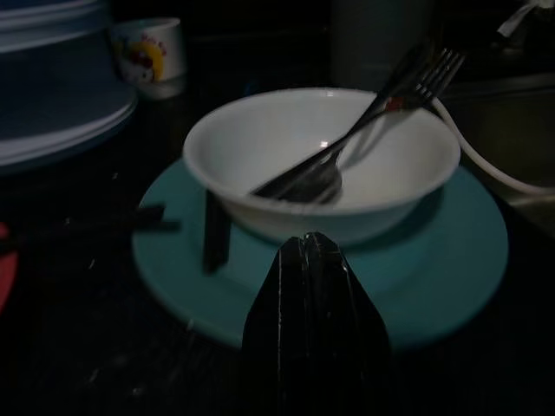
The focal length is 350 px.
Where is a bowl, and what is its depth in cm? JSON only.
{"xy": [251, 139], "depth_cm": 25.4}
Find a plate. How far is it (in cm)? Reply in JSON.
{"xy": [428, 273], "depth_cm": 18.0}
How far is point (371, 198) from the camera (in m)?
0.237
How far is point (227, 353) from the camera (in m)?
0.155
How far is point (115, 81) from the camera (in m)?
0.436
